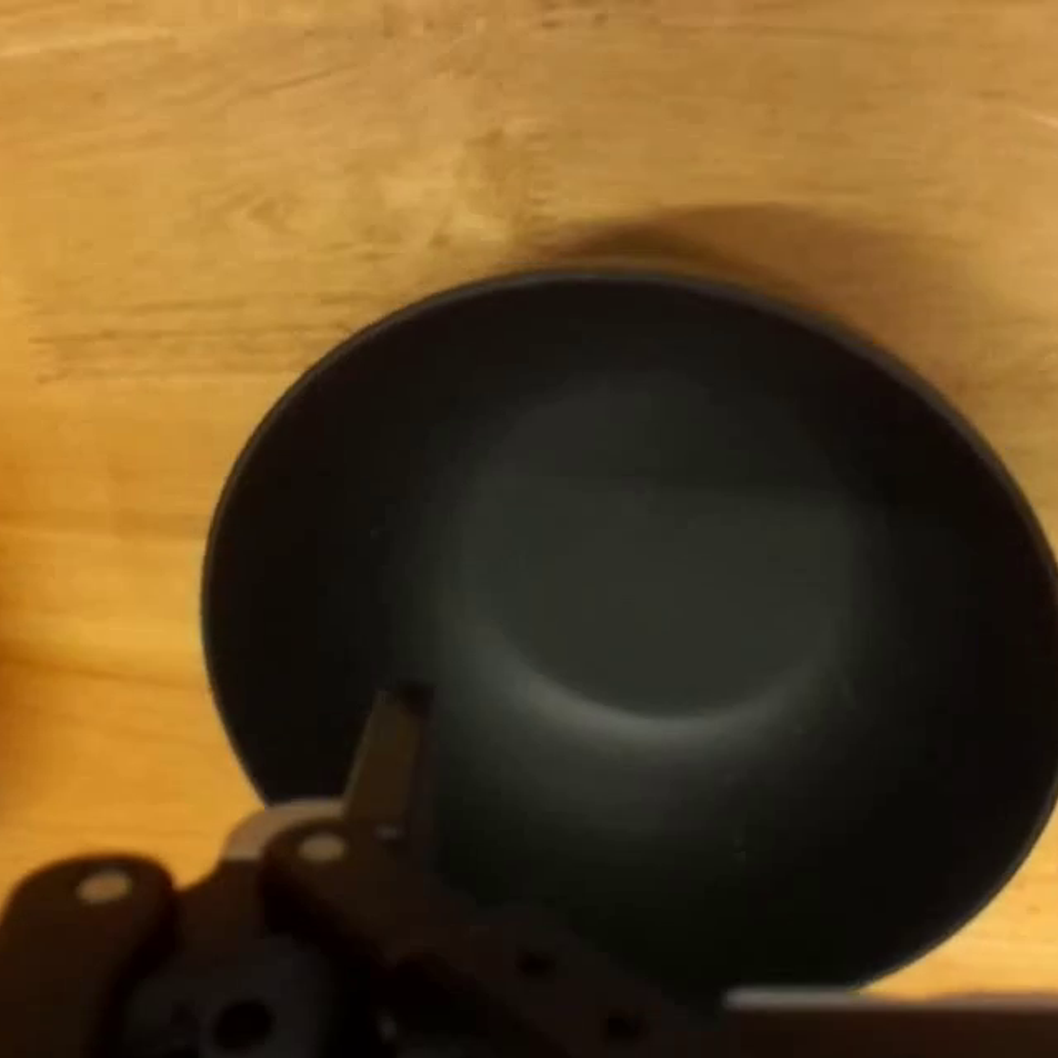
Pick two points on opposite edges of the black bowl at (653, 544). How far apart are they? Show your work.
True span ~ 16.5 cm
Edge pixels: (257, 429), (1057, 795)
Span in the image = sqrt((1057 - 257)**2 + (795 - 429)**2) = 880 px
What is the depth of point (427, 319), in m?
0.21
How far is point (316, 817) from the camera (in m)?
0.12
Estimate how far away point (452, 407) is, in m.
0.26
